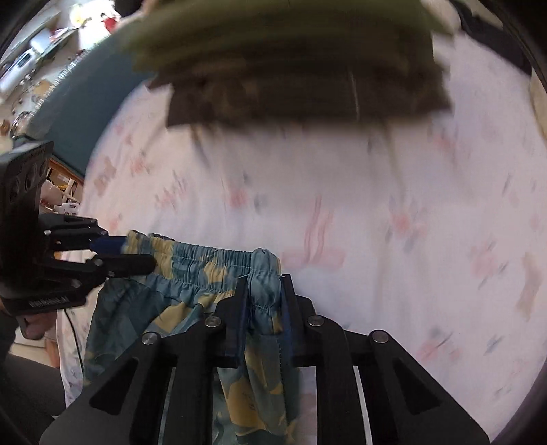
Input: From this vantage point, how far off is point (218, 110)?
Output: Roughly 17.4 cm.
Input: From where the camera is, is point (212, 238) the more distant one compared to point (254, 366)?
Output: Yes.
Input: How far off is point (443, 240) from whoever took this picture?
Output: Roughly 12.7 cm.
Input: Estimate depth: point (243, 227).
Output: Roughly 18.9 cm.
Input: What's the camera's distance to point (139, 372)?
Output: Roughly 4.7 cm.
